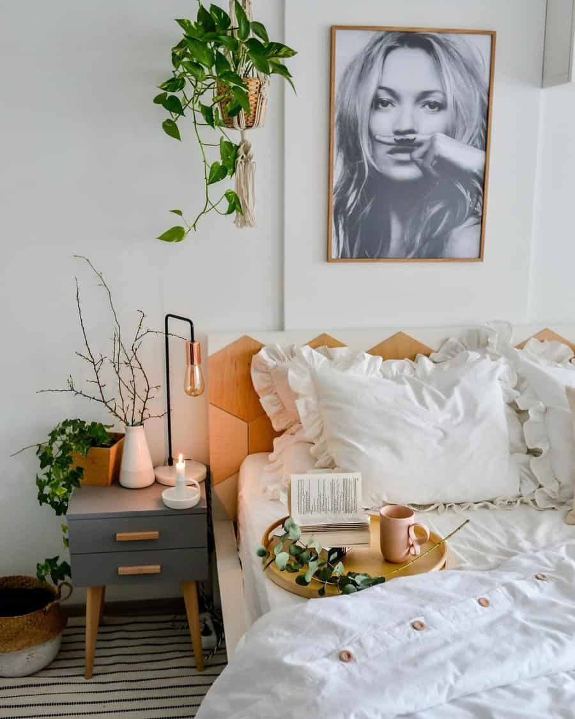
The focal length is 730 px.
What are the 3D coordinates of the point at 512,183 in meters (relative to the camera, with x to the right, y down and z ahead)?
(0.78, -0.61, 2.54)

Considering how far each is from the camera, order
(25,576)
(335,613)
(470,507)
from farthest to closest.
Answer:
(25,576) → (470,507) → (335,613)

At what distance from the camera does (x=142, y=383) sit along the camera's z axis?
8.18ft

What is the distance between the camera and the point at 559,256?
2.63 metres

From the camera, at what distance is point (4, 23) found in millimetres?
2223

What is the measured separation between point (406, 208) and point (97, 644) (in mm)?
1804

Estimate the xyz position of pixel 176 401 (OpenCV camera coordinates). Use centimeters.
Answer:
(-39, 14, 252)

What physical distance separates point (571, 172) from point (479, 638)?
184 cm

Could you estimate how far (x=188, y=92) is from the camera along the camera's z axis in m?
2.30

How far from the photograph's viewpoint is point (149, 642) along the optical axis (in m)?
2.47

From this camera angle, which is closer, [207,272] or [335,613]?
[335,613]

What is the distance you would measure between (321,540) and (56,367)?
1.18 metres

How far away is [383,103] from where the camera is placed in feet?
7.81

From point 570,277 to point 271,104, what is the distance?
4.06ft

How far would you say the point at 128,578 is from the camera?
222 cm

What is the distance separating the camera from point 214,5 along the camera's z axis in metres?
2.07

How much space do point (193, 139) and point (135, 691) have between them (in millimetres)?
1732

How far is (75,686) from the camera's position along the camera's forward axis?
88.7 inches

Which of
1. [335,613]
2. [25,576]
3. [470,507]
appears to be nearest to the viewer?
[335,613]

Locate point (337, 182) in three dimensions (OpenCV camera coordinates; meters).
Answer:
(0.17, -0.59, 2.42)

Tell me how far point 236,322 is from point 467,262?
2.73 feet

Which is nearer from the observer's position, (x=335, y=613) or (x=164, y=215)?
(x=335, y=613)

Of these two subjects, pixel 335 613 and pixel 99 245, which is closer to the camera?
pixel 335 613
